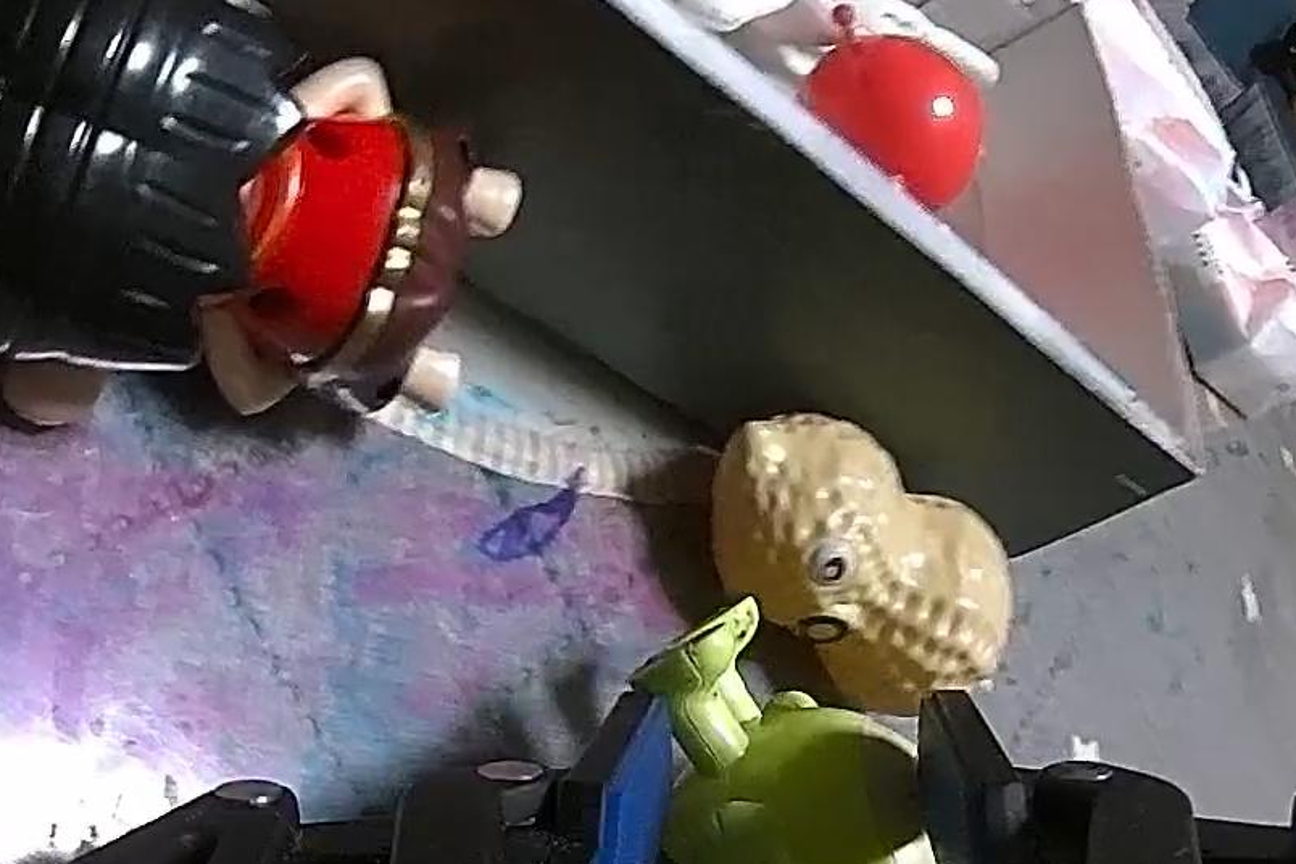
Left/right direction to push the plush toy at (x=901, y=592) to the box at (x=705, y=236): left.
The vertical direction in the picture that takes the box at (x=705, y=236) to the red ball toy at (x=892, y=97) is up.
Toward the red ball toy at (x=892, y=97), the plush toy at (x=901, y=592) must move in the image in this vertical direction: up.
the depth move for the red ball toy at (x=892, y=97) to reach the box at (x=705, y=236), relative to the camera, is closer
